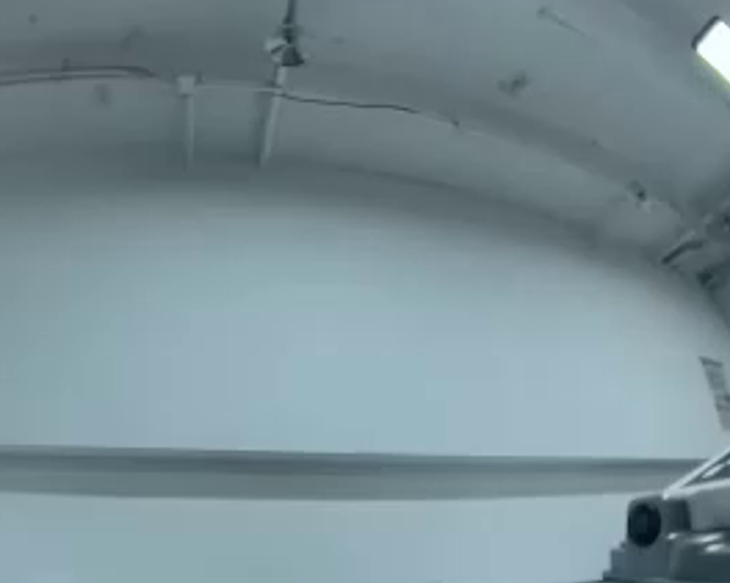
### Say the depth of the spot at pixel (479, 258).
~2.51 m

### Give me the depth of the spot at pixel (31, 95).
~1.73 m

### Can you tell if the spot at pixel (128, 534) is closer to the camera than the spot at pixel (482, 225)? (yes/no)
yes

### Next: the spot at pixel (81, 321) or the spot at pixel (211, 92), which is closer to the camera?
the spot at pixel (81, 321)

